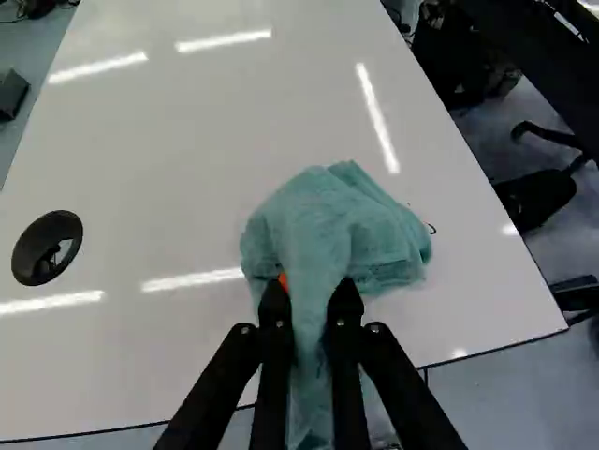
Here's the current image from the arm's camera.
1. Tell me if the surface at (130, 187) is farther away than the bunched towel located at (333, 225).
yes
2. Tell me which of the surface at (501, 160) and the surface at (504, 413) is more distant from the lens.
surface at (501, 160)
3. depth from camera for the surface at (396, 108)
I need it in centimetres. No need to be exact. Number only.
29
4. Please report the distance between the lens and the surface at (465, 318). I need it in centimetres. No need to be exact. Number only.
20
5. Depth to the surface at (474, 14), please. I need it in centimetres. No need to be exact. Number only.
64
6. Work out how far the bunched towel located at (333, 225) is from the surface at (501, 160). I need it in centimetres. No need to be exact. Number only.
147
7. Is the surface at (227, 15) more than 30 cm from where the picture was taken?
yes
8. The surface at (474, 14) from the surface at (227, 15), distance? I need it in centimetres. No need to be exact. Number only.
74
